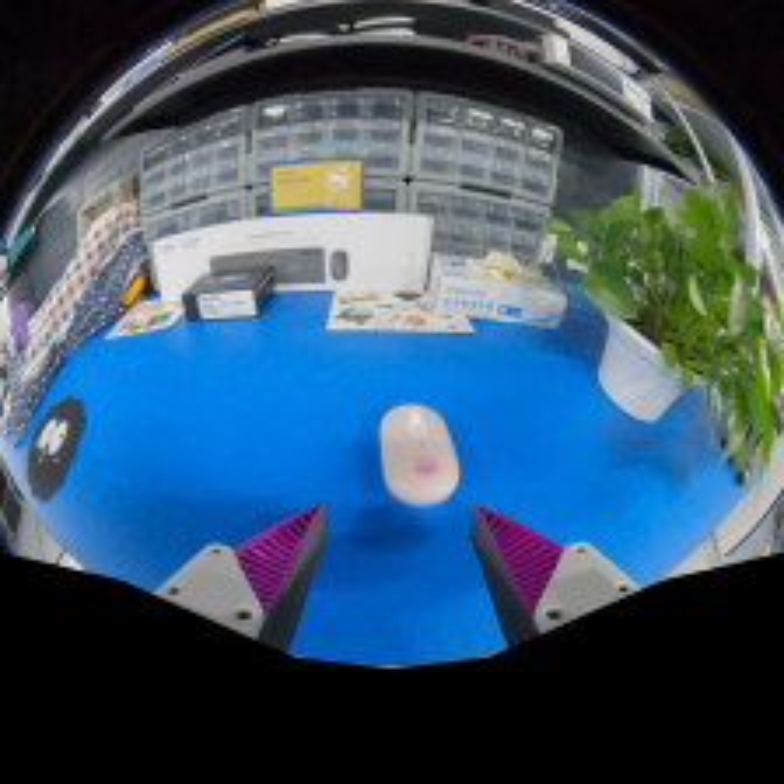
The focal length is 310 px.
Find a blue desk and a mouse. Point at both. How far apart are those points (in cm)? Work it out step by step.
Blue desk: at (211, 439), depth ≈ 25.8 cm
Mouse: at (418, 449), depth ≈ 23.2 cm
Offset in the image plane ≈ 19.6 cm
Depth offset = 25.8 − 23.2 = 2.6 cm
Distance = √(offset in the image plane² + depth offset²) = √(19.6² + 2.6²) = 19.8 cm
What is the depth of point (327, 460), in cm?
25.5
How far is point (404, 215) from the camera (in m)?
0.443
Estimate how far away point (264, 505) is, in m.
0.215
